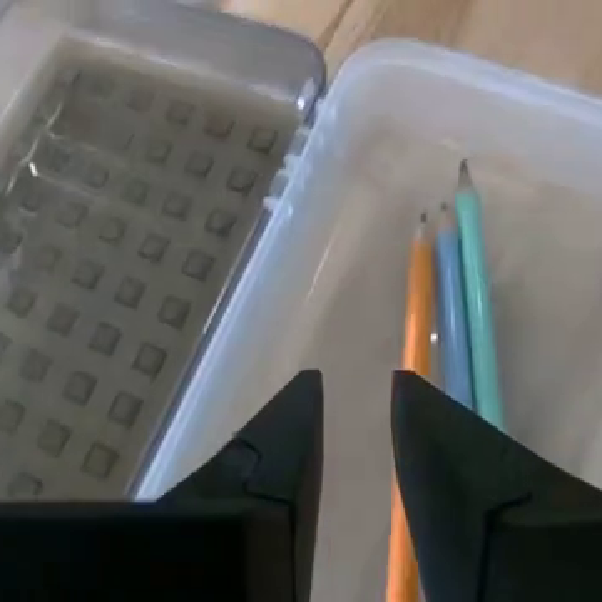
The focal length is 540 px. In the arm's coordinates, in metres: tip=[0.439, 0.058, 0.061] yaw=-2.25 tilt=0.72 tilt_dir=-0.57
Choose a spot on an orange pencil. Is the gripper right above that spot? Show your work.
Orange pencil: at (417, 357)
Spot straight below the gripper: (368, 435)
Gap right in the image ~ 0.016 m
Gap up in the image ~ 0.022 m
Image right, in the arm's axes = (cos(yaw), sin(yaw)) = (cos(-2.25), sin(-2.25)) = (-0.628, -0.778)
Image up, in the arm's axes = (-sin(yaw), cos(yaw)) = (0.778, -0.628)
Move = gap right * image right + gap up * image up = 0.016 * (-0.628, -0.778) + 0.022 * (0.778, -0.628) = (0.007, -0.026) m
Goal = tip + move = (0.439, 0.058) + (0.007, -0.026) = (0.446, 0.032) m
Distance to move = sqrt(0.007**2 + (-0.026)**2) = 0.027 m
Lined up (within 0.02 m)? 0.027 >= 0.02, so no
